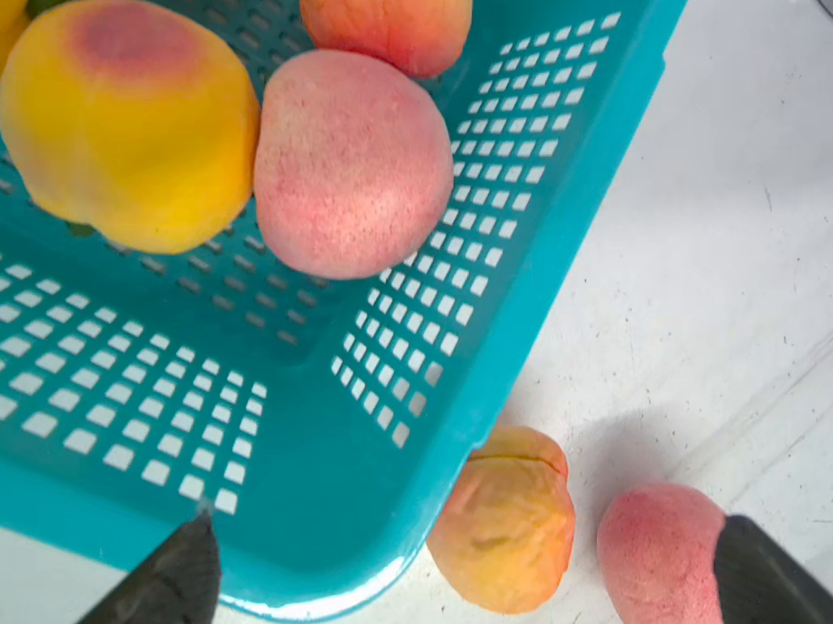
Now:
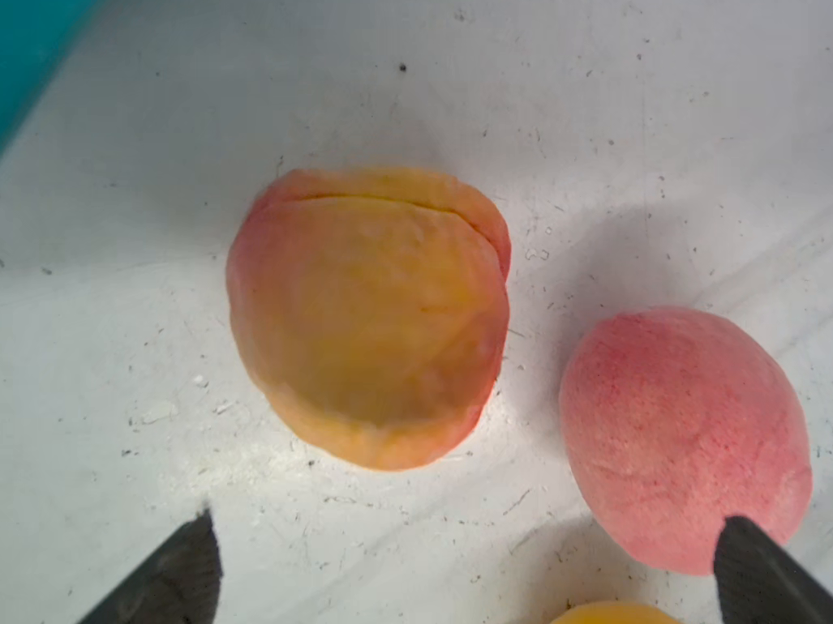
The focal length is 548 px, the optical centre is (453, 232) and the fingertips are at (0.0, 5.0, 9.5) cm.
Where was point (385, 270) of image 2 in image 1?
[512, 503]
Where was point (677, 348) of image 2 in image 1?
[668, 518]
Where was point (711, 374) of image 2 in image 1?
[689, 534]
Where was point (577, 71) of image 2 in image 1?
[590, 335]
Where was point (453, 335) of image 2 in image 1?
[545, 532]
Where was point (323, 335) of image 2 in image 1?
[483, 543]
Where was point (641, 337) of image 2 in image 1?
[646, 511]
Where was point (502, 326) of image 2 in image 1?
[570, 525]
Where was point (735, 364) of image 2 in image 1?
[702, 526]
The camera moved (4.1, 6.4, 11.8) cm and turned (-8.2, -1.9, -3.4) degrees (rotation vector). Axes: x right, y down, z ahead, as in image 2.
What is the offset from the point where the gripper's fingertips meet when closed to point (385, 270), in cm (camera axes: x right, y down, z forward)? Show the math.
In image 1: (512, 503)
Lens distortion: small, but non-square pixels can throw off triangulation
Depth by eye ≈ 11.2 cm
Right of the camera = (x - centre x) · depth / focal length = (385 - 453) · 11.2 / 548 = -1.4 cm
Down from the camera = (y - centre y) · depth / focal length = (270 - 232) · 11.2 / 548 = 0.8 cm
From the fingertips = (right, down, depth) - fingertips = (-1.4, 0.8, 11.2) - (0.0, 5.0, 9.5) = (-1.4, -4.2, 1.7) cm
Between the fingers? no
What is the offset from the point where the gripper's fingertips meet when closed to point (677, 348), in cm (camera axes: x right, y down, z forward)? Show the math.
In image 1: (668, 518)
Lens distortion: small, but non-square pixels can throw off triangulation
Depth by eye ≈ 15.7 cm
Right of the camera ≈ 6.4 cm
Down from the camera ≈ 3.1 cm
From the fingertips = (right, down, depth) - fingertips = (6.4, 3.1, 15.7) - (0.0, 5.0, 9.5) = (6.4, -1.9, 6.2) cm
Between the fingers? no
